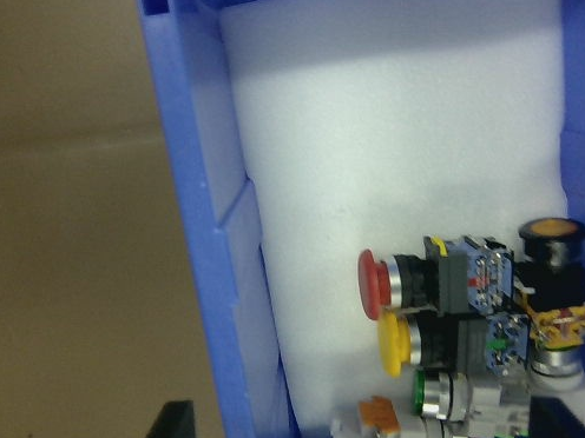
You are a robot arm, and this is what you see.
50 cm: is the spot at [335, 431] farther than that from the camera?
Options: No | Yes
No

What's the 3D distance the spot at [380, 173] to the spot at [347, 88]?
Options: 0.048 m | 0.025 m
0.048 m

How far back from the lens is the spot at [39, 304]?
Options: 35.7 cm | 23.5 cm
35.7 cm

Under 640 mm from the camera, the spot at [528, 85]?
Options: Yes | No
Yes

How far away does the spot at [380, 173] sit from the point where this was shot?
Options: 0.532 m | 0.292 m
0.292 m

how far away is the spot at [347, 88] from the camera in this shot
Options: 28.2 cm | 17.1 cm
28.2 cm

